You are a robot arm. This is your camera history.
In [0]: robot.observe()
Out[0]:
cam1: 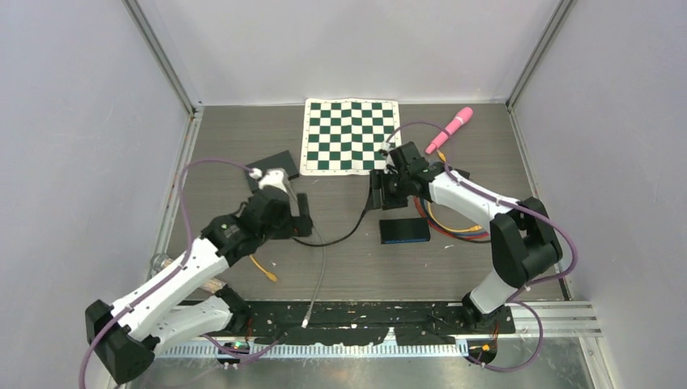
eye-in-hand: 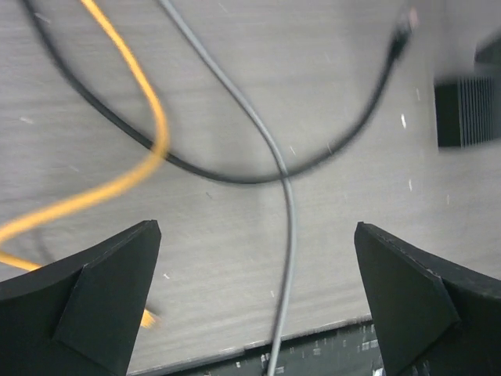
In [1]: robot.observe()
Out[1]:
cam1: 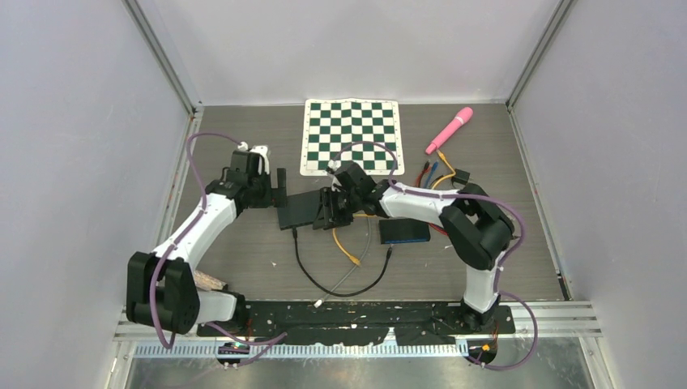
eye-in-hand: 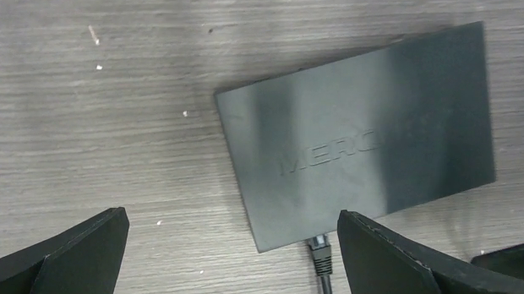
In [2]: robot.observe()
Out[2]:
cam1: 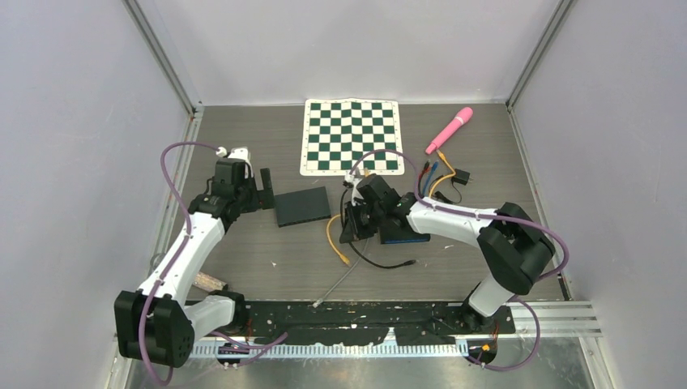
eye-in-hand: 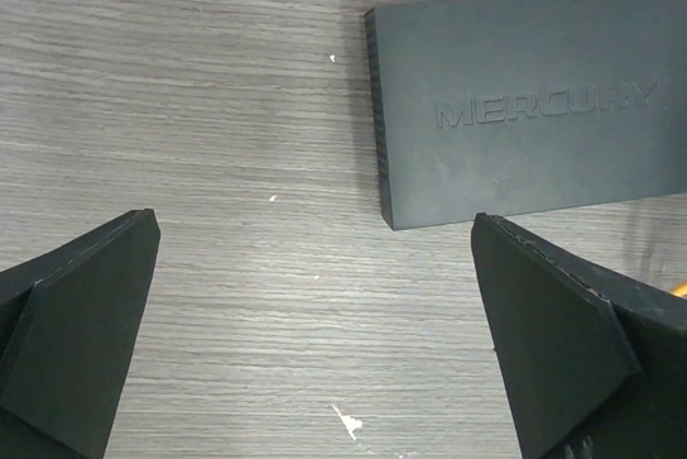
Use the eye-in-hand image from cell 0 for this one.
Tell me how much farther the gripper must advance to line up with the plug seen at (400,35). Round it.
Close to 9 inches.

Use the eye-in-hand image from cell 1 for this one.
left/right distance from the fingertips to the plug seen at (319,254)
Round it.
2 inches to the right, roughly.

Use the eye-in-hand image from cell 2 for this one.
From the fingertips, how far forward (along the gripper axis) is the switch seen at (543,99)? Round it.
Something like 4 inches.

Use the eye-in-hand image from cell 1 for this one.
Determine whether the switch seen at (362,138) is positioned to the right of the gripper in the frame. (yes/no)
Yes

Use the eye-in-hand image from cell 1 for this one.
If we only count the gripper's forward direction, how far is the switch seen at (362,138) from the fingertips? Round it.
Close to 3 inches.

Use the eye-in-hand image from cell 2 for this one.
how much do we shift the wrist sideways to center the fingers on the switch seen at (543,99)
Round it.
Best guess: 4 inches to the right.

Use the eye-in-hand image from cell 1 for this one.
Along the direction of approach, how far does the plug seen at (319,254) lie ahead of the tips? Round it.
1 inch forward.

